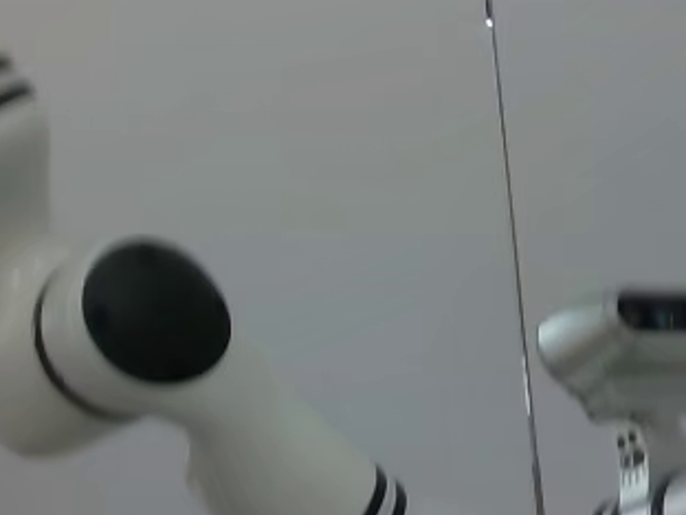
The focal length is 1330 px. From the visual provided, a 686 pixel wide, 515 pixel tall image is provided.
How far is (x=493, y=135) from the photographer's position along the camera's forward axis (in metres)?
0.896

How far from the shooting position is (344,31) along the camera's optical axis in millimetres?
903

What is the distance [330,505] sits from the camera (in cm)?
55.5

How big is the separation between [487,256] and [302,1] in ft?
0.704

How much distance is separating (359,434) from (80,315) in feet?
1.342

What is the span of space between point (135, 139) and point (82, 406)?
1.321 ft

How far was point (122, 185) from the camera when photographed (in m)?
0.904

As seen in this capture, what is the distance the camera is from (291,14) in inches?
35.63

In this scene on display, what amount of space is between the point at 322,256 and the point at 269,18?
0.166 m

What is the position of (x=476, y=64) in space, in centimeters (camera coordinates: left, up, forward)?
(-9.0, 13.1, 89.9)

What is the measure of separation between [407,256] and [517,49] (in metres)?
0.161

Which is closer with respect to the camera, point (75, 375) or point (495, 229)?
point (75, 375)

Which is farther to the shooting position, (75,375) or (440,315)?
(440,315)

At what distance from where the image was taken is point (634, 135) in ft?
2.934

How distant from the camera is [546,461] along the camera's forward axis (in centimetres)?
88.4

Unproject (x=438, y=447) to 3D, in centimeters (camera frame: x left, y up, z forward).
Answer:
(-6.4, -12.6, 88.6)

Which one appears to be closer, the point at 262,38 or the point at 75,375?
the point at 75,375

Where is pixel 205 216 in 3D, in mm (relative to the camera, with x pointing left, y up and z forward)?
(92, 28, 902)

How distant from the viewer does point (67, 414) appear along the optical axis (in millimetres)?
531

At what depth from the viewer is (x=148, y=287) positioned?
1.697 feet

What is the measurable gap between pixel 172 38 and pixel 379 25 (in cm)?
14.0
